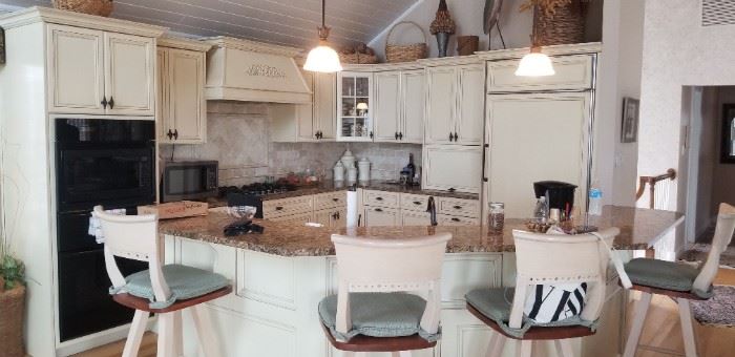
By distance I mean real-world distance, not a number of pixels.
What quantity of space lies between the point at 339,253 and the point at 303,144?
4206 mm

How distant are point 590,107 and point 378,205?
227 cm

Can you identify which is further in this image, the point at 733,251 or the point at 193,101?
the point at 733,251

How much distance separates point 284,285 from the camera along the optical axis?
8.52 feet

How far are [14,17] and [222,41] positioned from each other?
1.48m

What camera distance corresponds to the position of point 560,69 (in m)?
4.46

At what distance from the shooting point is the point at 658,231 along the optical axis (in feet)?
9.68

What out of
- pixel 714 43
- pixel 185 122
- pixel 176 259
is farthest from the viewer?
pixel 714 43

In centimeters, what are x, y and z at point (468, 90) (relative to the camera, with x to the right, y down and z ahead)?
(92, -79, 520)

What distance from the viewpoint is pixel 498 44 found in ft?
18.0

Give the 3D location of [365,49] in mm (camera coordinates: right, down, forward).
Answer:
(-16, -1347, 6004)

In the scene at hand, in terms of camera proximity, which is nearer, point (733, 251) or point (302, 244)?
point (302, 244)

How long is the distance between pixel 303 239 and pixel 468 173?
3.04 metres

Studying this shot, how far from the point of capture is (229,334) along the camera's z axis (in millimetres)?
2867

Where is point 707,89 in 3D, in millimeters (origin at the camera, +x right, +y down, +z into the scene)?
(4987, -1303, 8414)

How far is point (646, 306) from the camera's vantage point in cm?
321

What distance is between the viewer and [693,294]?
2.81 meters

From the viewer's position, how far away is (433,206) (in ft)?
9.50

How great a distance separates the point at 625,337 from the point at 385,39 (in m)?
3.88

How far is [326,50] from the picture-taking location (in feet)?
10.4

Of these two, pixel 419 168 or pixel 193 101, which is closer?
pixel 193 101

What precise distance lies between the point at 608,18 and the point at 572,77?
0.49m

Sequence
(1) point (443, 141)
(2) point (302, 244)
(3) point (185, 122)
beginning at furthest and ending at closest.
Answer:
(1) point (443, 141), (3) point (185, 122), (2) point (302, 244)
